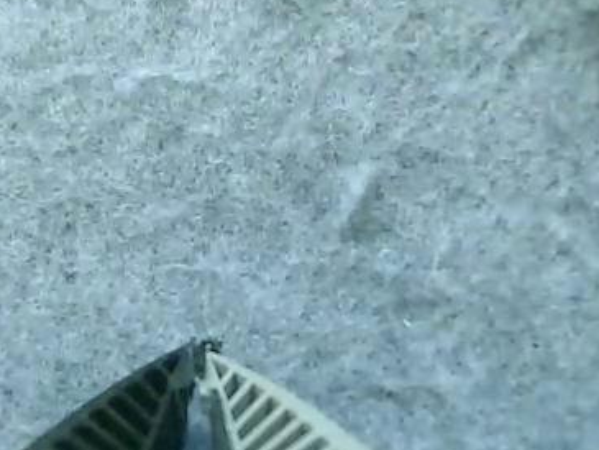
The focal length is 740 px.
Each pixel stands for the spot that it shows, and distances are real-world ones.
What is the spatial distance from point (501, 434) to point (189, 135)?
78 mm

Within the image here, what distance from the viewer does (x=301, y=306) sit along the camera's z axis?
0.137 metres

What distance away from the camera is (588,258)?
13.6cm

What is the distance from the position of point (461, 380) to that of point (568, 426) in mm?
19

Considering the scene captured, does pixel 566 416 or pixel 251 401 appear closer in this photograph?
pixel 251 401

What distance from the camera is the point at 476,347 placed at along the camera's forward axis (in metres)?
0.135

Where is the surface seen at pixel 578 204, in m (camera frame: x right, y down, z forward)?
(0.049, -0.003, 0.137)

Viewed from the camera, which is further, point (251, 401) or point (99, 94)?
point (99, 94)

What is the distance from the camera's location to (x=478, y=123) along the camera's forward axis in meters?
0.140

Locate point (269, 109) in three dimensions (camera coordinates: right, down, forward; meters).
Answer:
(-0.006, -0.022, 0.142)

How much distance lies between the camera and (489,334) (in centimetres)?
13.5

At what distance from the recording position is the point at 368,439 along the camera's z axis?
0.133m

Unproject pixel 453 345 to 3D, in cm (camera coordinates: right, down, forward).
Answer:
(2.7, 2.1, 13.5)

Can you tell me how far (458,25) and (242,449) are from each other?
8.8cm

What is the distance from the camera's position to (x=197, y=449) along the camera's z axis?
13.8cm

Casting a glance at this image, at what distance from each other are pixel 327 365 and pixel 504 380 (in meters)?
0.031

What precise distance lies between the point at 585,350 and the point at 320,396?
0.046 meters

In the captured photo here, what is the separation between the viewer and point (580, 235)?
13.7cm

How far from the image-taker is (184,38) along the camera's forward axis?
144 mm

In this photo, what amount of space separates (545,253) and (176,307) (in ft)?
0.219
